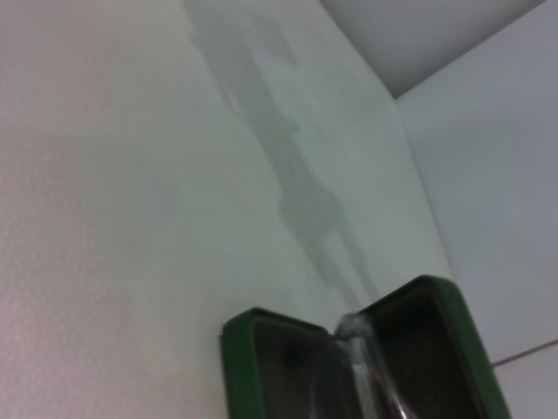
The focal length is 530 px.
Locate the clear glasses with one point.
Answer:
[361, 362]

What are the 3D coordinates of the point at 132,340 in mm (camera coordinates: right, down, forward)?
(-54, 45, 187)

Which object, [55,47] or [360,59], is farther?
[360,59]

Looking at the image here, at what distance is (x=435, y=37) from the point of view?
69.9 cm

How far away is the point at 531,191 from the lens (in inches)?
21.48

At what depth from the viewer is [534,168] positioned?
21.77 inches

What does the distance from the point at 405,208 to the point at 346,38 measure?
25.3 cm

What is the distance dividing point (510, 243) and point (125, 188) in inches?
17.20

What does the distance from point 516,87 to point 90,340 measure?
573mm

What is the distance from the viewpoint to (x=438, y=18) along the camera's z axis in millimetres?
679

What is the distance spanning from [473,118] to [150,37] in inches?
17.63

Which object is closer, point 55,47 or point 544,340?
point 55,47

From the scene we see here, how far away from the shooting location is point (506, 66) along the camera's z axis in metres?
0.63

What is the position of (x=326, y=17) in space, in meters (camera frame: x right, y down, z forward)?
(0.049, -0.232, 0.632)

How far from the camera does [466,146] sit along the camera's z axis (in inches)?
24.44

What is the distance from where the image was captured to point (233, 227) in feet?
0.89

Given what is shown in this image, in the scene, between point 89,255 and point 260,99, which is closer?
point 89,255

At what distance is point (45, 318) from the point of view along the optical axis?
0.17 meters
